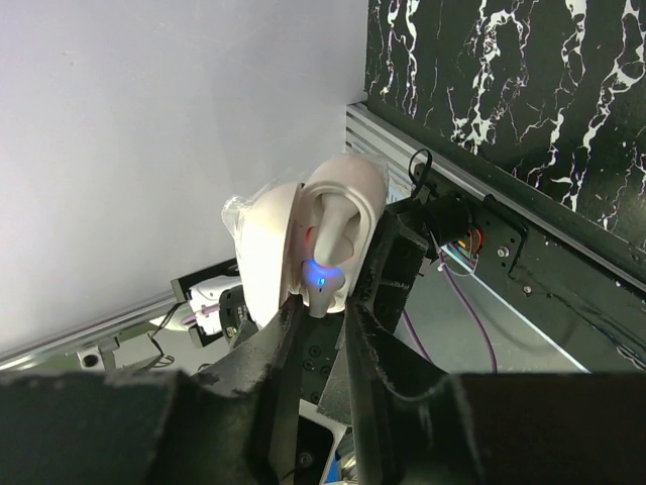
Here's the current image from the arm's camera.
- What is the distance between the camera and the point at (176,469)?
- 3 cm.
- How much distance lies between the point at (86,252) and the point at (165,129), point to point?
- 25 cm.
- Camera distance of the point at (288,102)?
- 67 cm.
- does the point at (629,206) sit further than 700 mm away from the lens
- No.
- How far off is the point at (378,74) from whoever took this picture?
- 62 cm.
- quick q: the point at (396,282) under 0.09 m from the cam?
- No.
